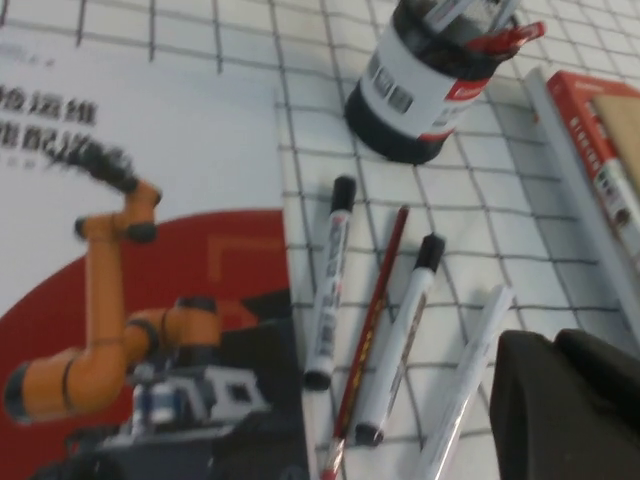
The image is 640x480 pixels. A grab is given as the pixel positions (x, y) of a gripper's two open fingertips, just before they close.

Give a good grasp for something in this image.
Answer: [[302, 263], [356, 280]]

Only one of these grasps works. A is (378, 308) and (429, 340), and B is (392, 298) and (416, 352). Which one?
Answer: A

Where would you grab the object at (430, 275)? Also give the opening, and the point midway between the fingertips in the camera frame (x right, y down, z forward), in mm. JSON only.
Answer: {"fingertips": [[375, 316], [427, 344]], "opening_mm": 36, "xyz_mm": [52, 49, 359]}

